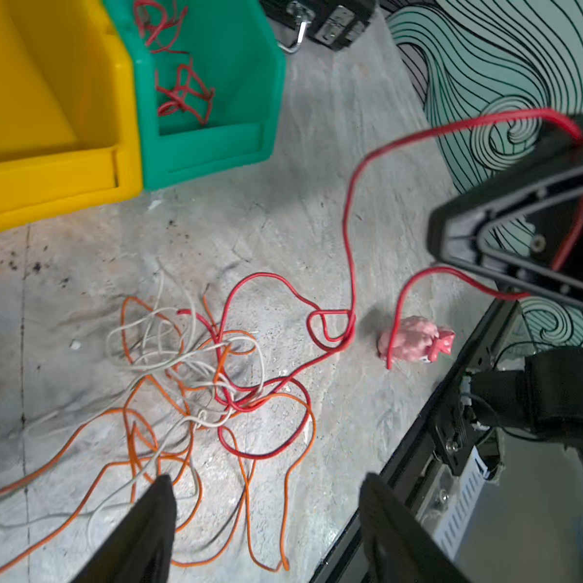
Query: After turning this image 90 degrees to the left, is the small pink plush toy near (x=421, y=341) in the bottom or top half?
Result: top
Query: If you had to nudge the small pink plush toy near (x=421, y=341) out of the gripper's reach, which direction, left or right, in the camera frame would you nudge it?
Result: right
